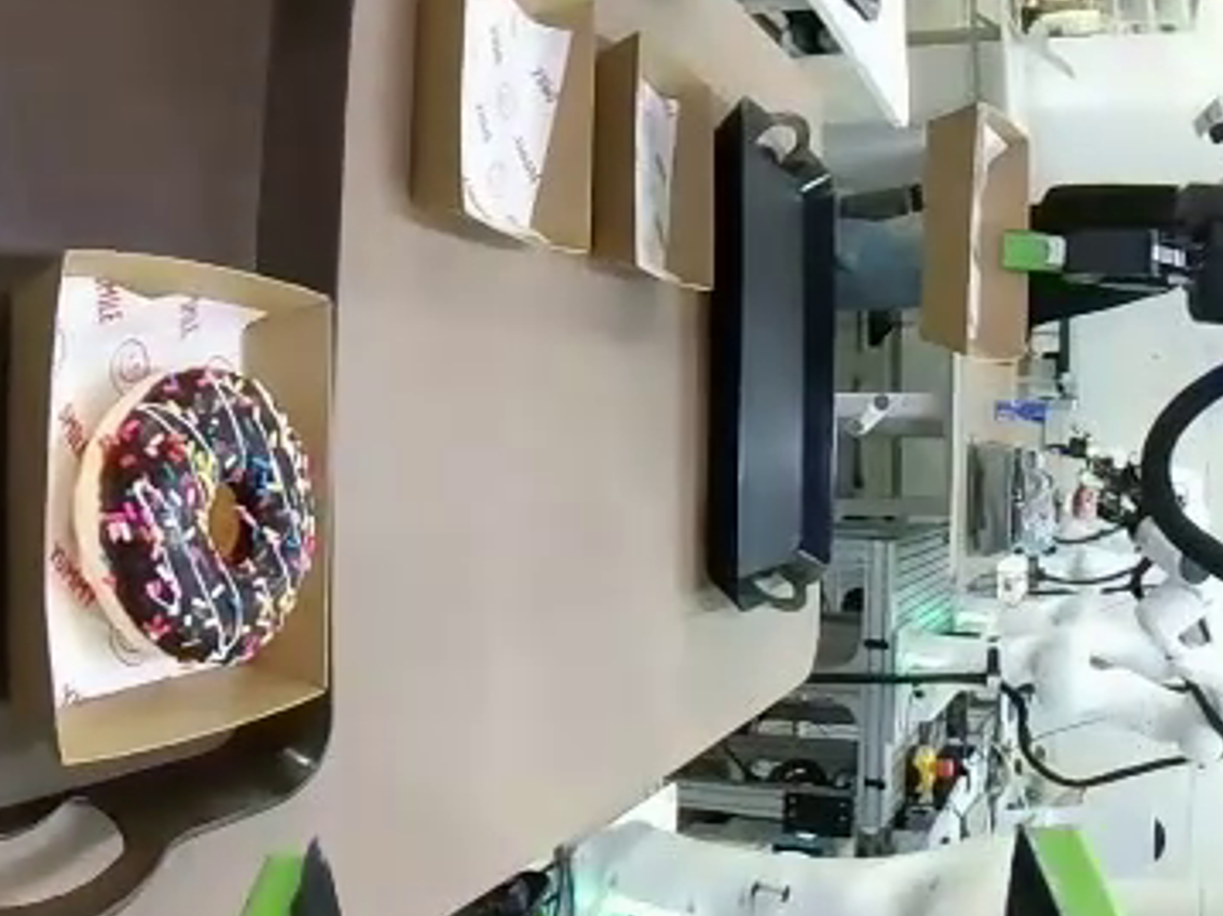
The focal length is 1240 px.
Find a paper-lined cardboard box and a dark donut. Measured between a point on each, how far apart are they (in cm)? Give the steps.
Paper-lined cardboard box: pixel (531, 97), depth ≈ 63.6 cm
Dark donut: pixel (203, 432), depth ≈ 35.8 cm
Offset across the image ≈ 19.8 cm
Depth offset = 63.6 - 35.8 = 27.8 cm
Straight-line distance = √(offset across the image² + depth offset²) = √(19.8² + 27.8²) = 34.1 cm
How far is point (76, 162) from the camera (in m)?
0.352
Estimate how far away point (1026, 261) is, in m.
0.707
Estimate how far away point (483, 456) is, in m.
0.600
